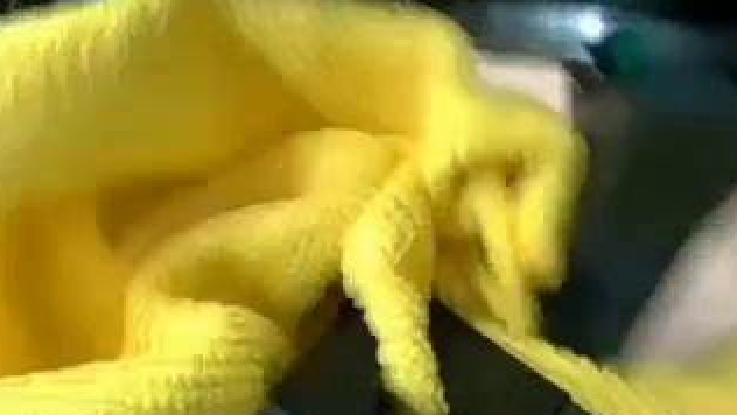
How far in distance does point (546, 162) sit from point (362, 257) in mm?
36

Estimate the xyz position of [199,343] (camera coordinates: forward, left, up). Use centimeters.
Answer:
(9.0, 2.0, -1.6)

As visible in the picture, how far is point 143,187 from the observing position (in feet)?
0.37

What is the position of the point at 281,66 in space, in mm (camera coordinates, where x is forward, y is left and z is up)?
(116, 14, 22)

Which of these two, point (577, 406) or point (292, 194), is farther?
point (292, 194)

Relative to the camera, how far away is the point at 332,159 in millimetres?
114

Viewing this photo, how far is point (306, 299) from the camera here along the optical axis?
101 mm

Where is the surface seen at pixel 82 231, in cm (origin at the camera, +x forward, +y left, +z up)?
(10.8, 4.2, -0.4)

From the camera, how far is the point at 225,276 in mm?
100

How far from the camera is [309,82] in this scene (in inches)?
4.63

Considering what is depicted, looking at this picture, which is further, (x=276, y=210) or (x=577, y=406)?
(x=276, y=210)

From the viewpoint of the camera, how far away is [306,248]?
103 mm

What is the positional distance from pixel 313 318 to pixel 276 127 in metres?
0.03

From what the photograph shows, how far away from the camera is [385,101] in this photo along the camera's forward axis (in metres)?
0.12

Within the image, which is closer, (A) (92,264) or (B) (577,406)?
(B) (577,406)

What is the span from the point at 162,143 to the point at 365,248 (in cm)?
3.7

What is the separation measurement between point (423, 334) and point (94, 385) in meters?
0.04

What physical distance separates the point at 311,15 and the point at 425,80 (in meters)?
0.02

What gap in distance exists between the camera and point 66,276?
10.7cm

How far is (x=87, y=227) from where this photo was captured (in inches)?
4.26
